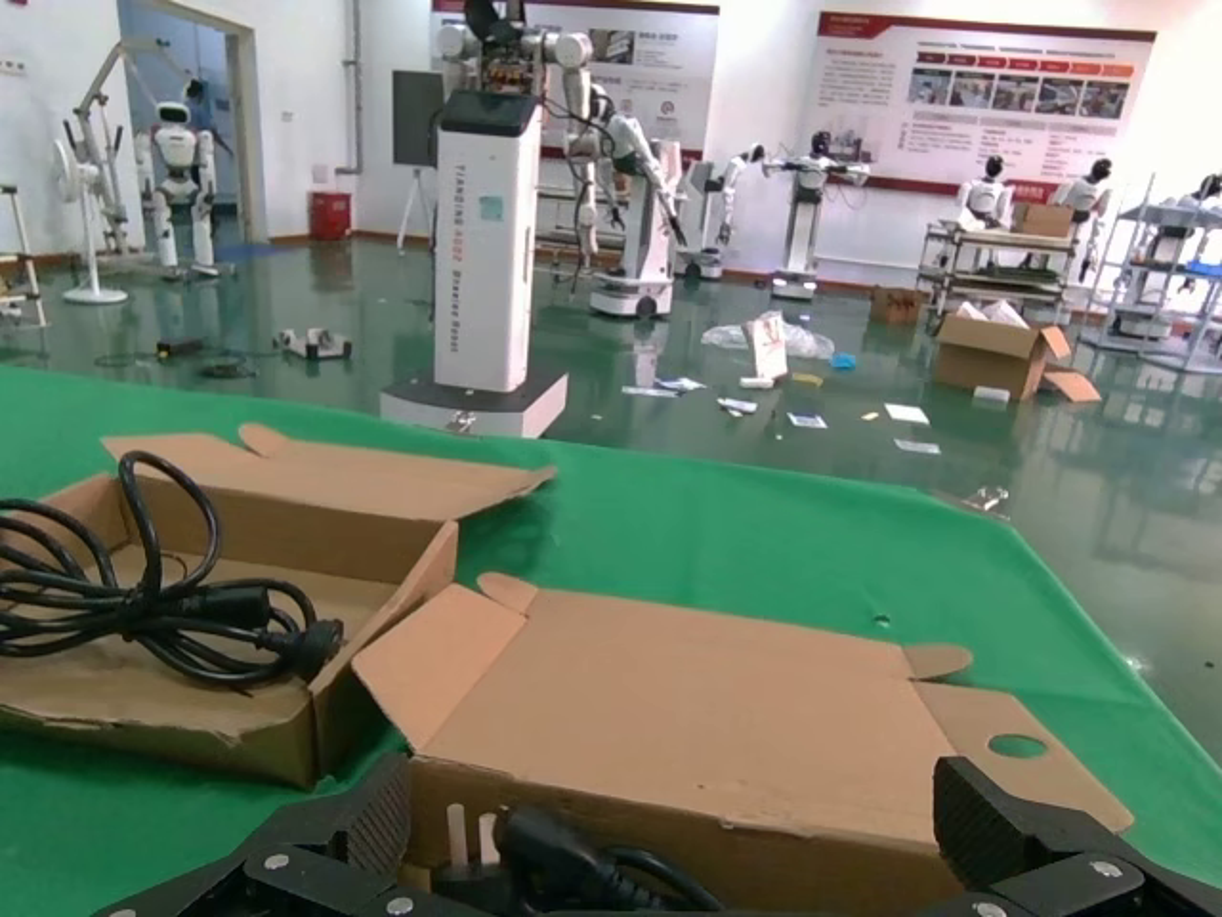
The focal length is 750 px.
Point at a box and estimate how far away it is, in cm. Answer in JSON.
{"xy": [760, 753], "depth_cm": 33.2}
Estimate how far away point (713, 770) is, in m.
0.314
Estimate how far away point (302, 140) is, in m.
6.485
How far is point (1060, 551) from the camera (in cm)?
248.1
